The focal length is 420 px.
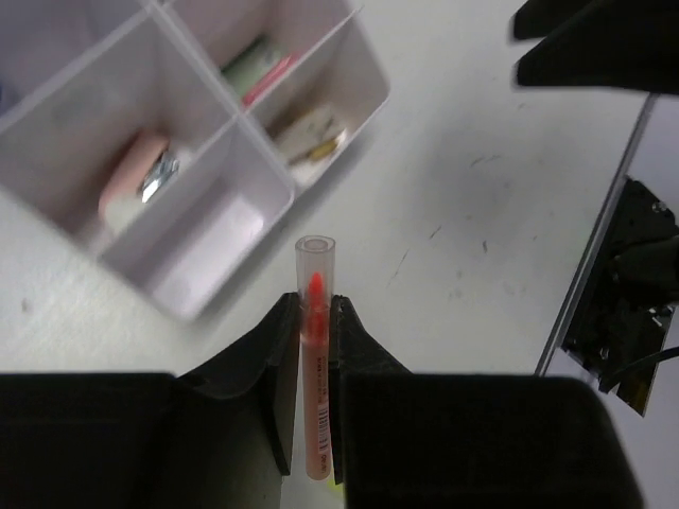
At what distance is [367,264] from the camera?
0.317 meters

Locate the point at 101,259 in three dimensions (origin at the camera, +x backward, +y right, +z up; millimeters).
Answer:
(-175, -97, 0)

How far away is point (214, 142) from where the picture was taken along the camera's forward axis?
0.202 m

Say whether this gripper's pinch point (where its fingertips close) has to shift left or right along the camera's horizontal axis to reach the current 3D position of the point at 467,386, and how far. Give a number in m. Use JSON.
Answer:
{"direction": "right", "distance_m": 0.016}

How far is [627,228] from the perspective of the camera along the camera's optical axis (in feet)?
1.340

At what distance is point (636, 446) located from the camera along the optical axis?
0.383 m

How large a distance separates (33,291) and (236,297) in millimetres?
117

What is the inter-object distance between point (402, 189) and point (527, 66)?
0.184 metres

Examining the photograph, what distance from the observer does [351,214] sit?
31.8 cm

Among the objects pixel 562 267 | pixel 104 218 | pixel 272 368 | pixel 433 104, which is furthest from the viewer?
pixel 562 267

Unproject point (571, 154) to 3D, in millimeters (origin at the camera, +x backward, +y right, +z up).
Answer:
(-409, 238, 103)

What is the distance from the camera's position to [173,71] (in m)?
0.203

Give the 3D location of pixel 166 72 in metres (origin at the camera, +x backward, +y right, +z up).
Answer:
(-0.208, -0.083, 0.094)

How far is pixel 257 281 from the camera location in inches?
11.27

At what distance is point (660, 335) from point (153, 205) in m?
0.475

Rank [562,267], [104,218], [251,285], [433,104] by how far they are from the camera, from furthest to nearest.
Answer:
1. [562,267]
2. [433,104]
3. [251,285]
4. [104,218]

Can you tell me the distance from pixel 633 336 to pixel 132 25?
1.528 feet

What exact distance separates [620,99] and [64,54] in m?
0.512

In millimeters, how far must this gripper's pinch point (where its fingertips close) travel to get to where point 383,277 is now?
176

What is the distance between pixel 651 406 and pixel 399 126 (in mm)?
362

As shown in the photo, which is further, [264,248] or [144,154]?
[264,248]

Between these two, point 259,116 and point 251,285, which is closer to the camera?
point 259,116

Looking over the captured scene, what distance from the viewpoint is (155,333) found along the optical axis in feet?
0.853

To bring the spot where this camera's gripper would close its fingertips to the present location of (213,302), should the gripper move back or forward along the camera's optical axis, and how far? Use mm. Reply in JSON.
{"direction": "forward", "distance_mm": 125}

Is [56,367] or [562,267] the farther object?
[562,267]

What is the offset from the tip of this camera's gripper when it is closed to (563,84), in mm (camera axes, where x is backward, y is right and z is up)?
(-6, 93, 82)

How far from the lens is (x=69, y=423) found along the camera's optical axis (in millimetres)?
32
